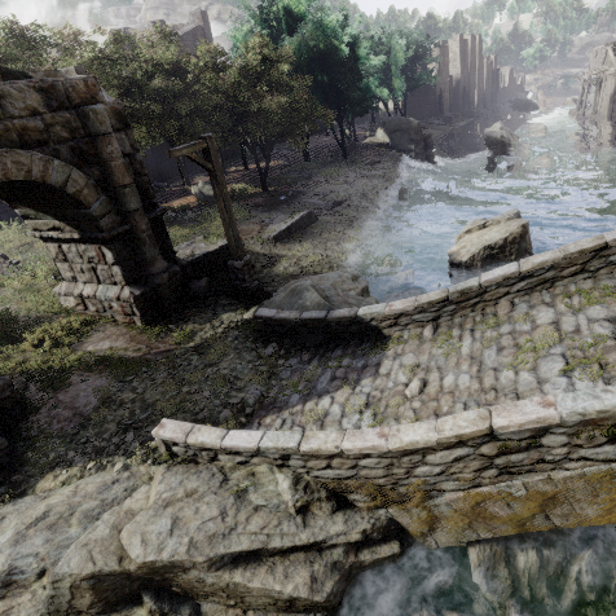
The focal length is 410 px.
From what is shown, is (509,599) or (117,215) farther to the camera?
(117,215)

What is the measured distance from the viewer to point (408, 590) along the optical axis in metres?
6.41

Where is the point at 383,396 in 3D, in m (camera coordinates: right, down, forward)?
(1.39, 1.59, 7.45)

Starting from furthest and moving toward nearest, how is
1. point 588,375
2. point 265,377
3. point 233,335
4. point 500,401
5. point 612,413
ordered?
1. point 233,335
2. point 265,377
3. point 500,401
4. point 588,375
5. point 612,413

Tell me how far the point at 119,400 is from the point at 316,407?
4598mm

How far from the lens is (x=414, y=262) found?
17.6 m

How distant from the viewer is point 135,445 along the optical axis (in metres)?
8.21

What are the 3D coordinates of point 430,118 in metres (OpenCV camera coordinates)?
(19.27, -29.79, 62.07)

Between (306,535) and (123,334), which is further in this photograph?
(123,334)

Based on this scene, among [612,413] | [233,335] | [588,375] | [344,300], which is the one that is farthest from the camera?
[344,300]

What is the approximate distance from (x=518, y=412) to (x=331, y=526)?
3.25m

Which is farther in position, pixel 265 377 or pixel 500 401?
pixel 265 377

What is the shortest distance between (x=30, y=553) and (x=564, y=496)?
741 cm

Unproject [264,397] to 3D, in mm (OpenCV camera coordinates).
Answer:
(-850, 1832, 8752)

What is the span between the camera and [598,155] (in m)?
35.2

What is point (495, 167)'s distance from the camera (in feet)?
111

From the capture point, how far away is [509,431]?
4701mm

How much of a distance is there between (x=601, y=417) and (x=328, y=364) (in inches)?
221

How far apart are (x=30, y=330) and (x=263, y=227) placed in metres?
10.3

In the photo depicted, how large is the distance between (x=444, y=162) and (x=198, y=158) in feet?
109

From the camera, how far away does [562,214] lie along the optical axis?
22297mm

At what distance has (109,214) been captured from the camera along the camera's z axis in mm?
10842

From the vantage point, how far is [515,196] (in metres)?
26.6
